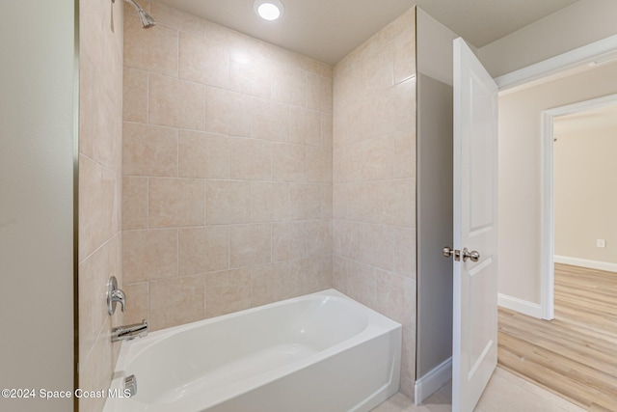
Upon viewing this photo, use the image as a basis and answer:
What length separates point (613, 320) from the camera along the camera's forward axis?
7.95ft

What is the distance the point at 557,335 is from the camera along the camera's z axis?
2201 millimetres

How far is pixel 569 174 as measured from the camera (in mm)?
4477

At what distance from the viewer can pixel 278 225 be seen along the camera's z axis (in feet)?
6.39

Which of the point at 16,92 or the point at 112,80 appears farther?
the point at 112,80

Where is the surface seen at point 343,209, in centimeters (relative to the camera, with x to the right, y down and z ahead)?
(30, 3, 212)

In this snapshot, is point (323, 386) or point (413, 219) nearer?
point (323, 386)

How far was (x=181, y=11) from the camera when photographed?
61.6 inches

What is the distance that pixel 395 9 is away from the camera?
1.54 meters

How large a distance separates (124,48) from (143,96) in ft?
0.88

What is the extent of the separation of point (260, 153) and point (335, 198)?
2.53 ft

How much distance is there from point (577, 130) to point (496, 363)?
470 cm

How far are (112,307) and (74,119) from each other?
812 millimetres

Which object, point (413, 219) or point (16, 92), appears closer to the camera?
point (16, 92)

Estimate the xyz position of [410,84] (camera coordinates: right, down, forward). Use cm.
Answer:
(64, -76, 155)

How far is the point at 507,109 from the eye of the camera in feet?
9.15

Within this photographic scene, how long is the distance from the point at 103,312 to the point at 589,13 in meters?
2.85

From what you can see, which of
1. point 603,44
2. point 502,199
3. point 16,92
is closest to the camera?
point 16,92

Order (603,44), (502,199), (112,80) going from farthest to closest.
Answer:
(502,199), (603,44), (112,80)

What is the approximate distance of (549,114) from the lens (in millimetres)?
2492

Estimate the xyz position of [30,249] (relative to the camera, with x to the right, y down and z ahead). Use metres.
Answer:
(-0.50, 0.08, 0.45)

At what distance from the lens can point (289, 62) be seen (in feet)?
6.51

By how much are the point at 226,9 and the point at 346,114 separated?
3.59 feet
